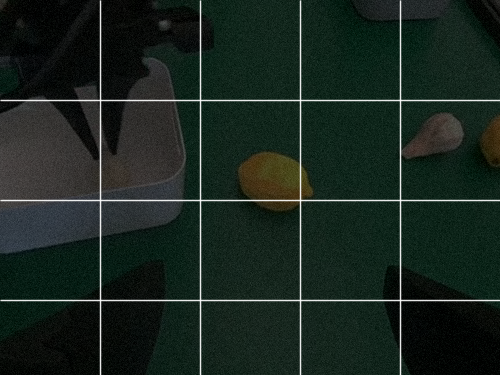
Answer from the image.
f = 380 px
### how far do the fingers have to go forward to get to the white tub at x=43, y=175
roughly 0.259 m

